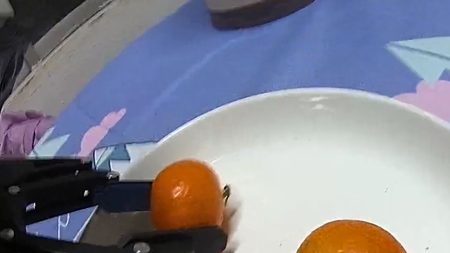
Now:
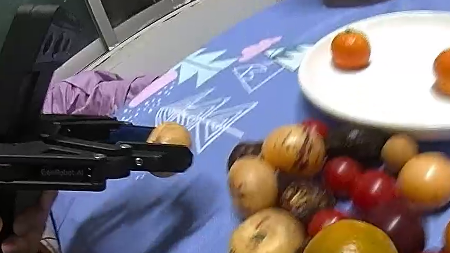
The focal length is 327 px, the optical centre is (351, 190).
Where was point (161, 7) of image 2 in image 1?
[85, 9]
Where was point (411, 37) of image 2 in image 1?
[278, 158]
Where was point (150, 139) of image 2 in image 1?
moved
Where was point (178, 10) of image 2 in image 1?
[104, 9]
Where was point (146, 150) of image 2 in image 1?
moved
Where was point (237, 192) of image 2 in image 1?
out of view
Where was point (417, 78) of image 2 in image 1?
out of view
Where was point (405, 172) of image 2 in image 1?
out of view
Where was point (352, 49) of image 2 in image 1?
hidden
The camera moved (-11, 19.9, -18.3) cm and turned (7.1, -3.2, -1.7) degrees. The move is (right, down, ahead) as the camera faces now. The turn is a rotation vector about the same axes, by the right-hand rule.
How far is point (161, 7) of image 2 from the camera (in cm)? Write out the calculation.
Match in image 1: (85, 9)
Lens distortion: too large to triangulate
Depth ≈ 112.5 cm
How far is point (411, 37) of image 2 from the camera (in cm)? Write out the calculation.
Match in image 1: (278, 158)
Lens distortion: too large to triangulate
Depth ≈ 38.0 cm
